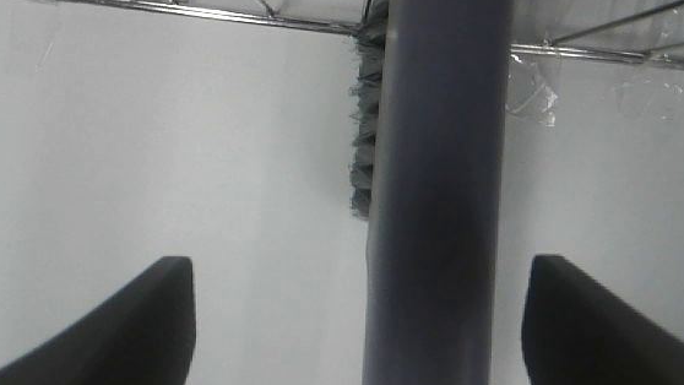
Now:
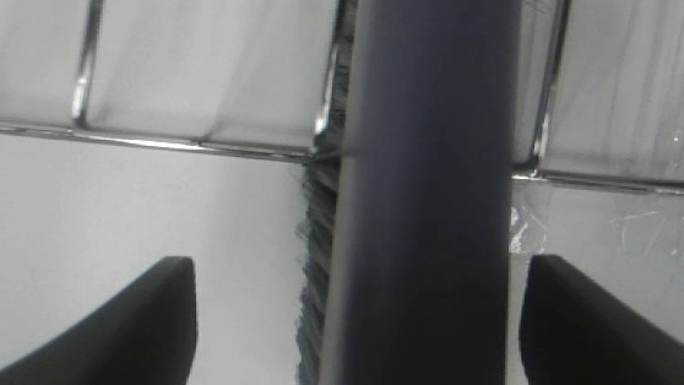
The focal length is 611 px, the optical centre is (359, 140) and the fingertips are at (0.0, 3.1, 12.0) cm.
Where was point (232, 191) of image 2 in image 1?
[299, 60]
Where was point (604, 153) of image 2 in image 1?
[609, 29]
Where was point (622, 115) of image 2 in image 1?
out of view
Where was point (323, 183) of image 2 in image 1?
[369, 55]
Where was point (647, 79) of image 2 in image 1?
out of view
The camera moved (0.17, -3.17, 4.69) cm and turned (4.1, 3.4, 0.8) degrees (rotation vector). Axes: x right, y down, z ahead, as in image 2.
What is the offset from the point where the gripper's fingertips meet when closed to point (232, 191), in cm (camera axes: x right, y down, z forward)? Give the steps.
In image 1: (299, 60)
Lens distortion: small
Without the rotation = (299, 60) rotated by (-4.1, -3.4, -0.8) degrees = (262, 105)
Shift in y = 105 - 191 = -86 px
Pixels from centre = 105 - 140 = -35 px
Depth = (focal length · move down - pixels from centre · move ahead) / shift = (611 · (-3.17) - (-35) · 4.69) / (-86) = (-1936.87 - (-164.15)) / (-86) = -1772.72 / (-86) = 20.6 cm
Right of the camera = (x - centre x) · depth / focal length = (232 - 359) · 20.6 / 611 = -4.3 cm
Down from the camera = (y - centre y) · depth / focal length = (191 - 140) · 20.6 / 611 = 1.7 cm
Offset = (right, down, depth) - fingertips = (-4.3, 1.7, 20.6) - (0.0, 3.1, 12.0) = (-4.3, -1.4, 8.6) cm
If I closed now, would that point be between the fingertips? no
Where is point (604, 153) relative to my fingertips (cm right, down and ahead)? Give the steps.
In image 1: (609, 29)
Lens distortion: small
Without the rotation = (609, 29) rotated by (-4.1, -3.4, -0.8) degrees = (564, 72)
Shift in y = 72 - 153 = -81 px
Pixels from centre = 72 - 140 = -68 px
Depth = (focal length · move down - pixels from centre · move ahead) / shift = (611 · (-3.17) - (-68) · 4.69) / (-81) = (-1936.87 - (-318.92)) / (-81) = -1617.95 / (-81) = 20.0 cm
Right of the camera = (x - centre x) · depth / focal length = (604 - 359) · 20.0 / 611 = 8.0 cm
Down from the camera = (y - centre y) · depth / focal length = (153 - 140) · 20.0 / 611 = 0.4 cm
Offset = (right, down, depth) - fingertips = (8.0, 0.4, 20.0) - (0.0, 3.1, 12.0) = (8.0, -2.7, 8.0) cm
If I closed now, would that point be between the fingertips? no
